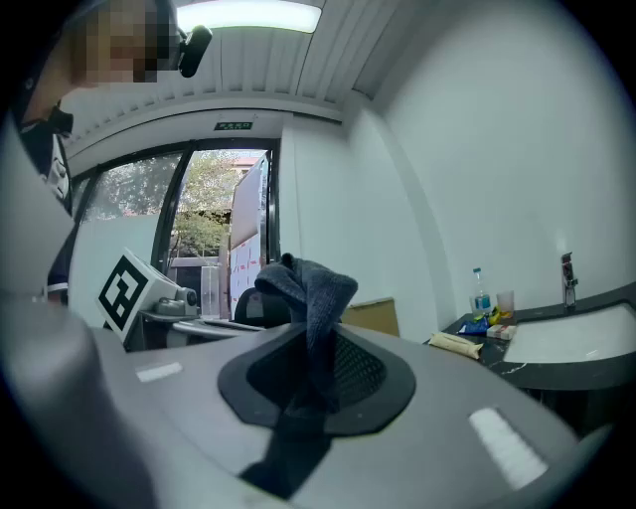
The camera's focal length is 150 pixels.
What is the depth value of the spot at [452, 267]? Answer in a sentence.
Its depth is about 25 inches.
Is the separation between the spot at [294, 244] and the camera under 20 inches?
No
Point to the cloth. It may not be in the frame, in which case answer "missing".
[307, 295]
